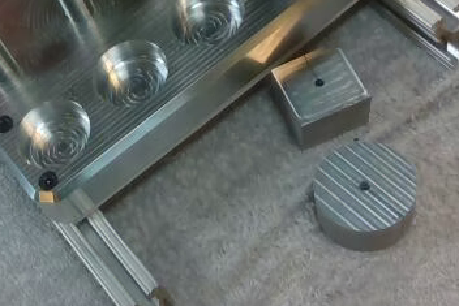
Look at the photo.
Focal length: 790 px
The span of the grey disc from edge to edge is 4.8 centimeters.
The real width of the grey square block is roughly 4.3 centimeters.
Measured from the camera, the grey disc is 39.6 centimeters away.
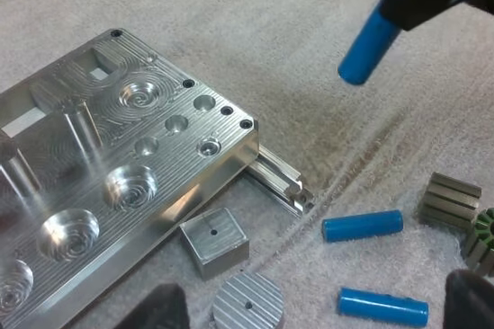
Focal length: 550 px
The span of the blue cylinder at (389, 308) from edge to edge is 1.8 centimeters.
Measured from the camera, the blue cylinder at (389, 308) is 40.2 centimeters away.
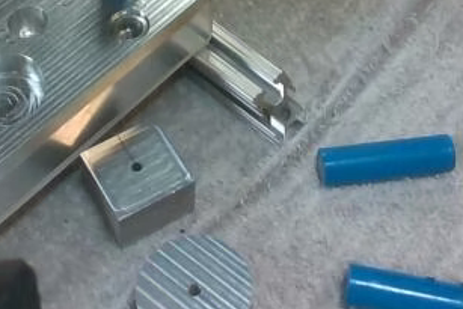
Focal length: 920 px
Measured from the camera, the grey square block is 41.3 centimeters away.
